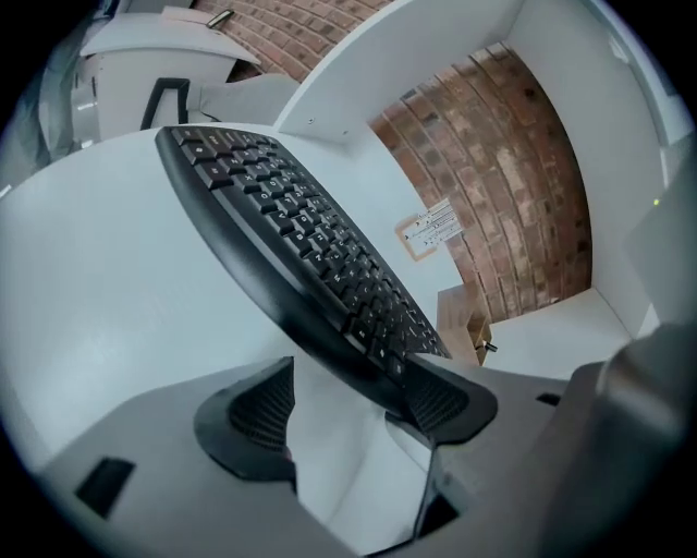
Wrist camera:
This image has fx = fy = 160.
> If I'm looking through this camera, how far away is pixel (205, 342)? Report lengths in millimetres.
Its depth is about 82 mm.
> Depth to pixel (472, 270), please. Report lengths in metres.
Depth: 0.474 m.
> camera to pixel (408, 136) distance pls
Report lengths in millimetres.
Estimated at 356 mm.
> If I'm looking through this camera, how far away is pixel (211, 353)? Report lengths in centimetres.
Pixel (211, 353) sits about 8.3 cm away.
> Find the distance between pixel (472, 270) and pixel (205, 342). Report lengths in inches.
Approximately 25.1 in.
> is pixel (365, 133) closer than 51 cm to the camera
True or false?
true
